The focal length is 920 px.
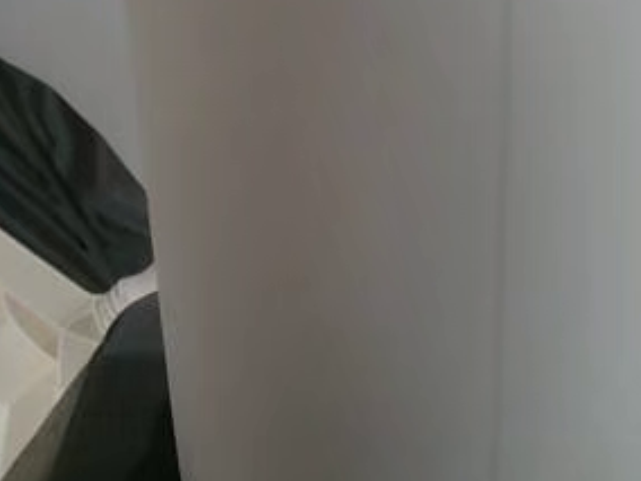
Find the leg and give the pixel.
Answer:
(420,168)

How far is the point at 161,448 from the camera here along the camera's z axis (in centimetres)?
6.3

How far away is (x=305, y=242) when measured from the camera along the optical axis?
0.174ft

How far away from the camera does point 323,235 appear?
0.053 m

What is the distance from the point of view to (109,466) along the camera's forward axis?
60mm

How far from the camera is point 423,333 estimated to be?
0.171 feet

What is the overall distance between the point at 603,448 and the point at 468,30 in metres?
0.026

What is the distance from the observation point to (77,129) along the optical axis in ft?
2.711

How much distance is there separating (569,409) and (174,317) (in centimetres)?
2.5

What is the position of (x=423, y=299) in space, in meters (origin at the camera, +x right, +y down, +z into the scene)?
(0.006, 0.003, 0.052)

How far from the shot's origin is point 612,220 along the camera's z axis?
0.179 feet

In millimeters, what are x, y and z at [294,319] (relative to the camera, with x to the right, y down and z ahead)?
(-1, 5, 53)

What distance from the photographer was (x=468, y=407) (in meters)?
0.053
